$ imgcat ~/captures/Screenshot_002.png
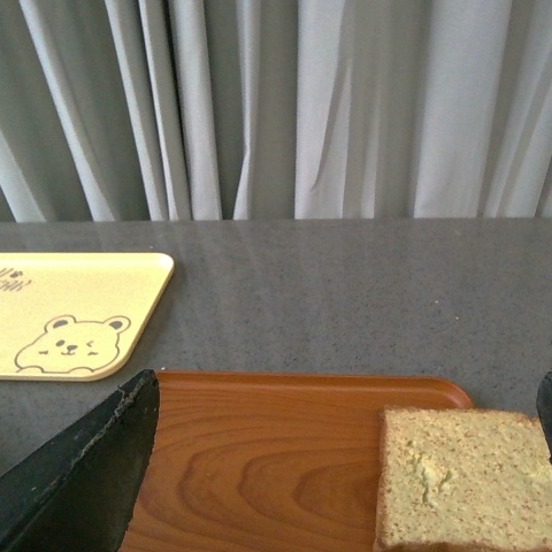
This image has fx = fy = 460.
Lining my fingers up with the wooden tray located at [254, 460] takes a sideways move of 52 millimeters to the left.
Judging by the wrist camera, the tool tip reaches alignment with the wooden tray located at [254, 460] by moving down.
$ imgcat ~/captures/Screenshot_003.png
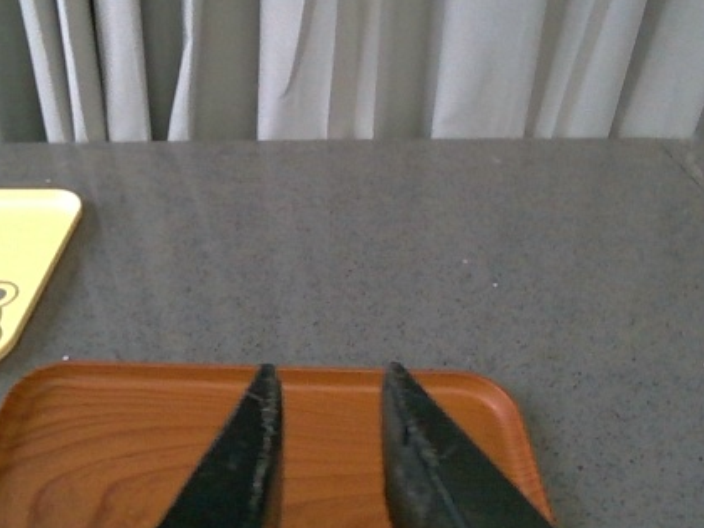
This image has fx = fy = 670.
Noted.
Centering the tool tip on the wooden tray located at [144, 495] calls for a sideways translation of 78 millimeters to the left.
